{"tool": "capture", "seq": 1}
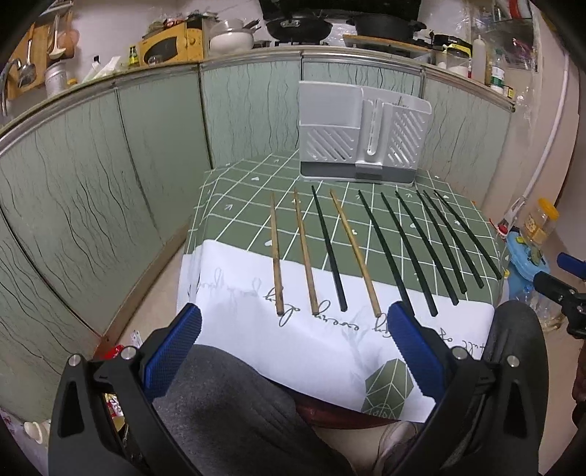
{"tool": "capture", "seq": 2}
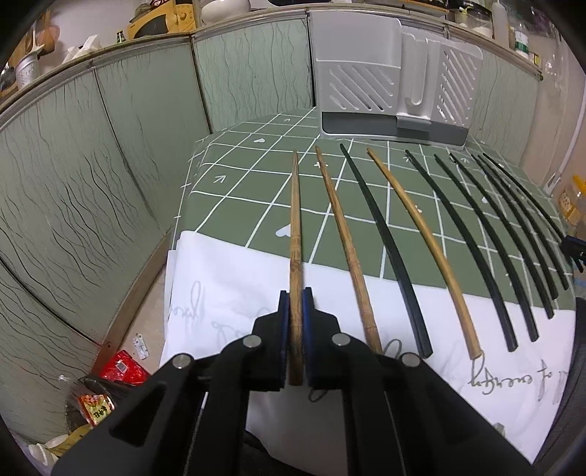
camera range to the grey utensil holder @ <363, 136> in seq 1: 35 cm.
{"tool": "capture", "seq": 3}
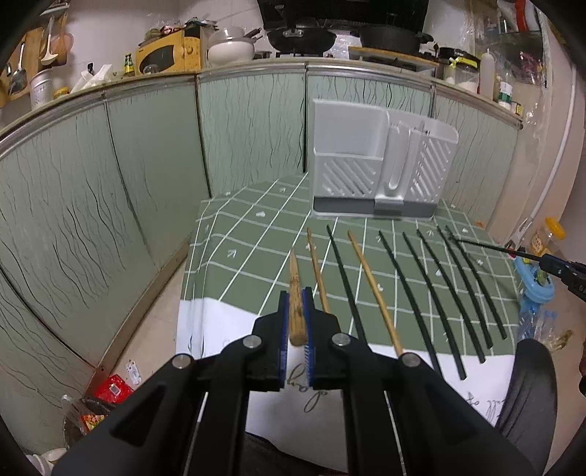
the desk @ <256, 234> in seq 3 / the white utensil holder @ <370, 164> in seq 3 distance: 20 cm.
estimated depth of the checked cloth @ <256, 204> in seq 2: 19 cm.
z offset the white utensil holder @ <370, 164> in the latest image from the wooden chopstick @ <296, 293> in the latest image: 18 cm.
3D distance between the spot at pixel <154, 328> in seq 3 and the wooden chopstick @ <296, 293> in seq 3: 77 cm.
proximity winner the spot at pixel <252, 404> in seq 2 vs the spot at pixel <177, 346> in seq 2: The spot at pixel <252, 404> in seq 2.
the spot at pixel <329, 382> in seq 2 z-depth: 6 cm.
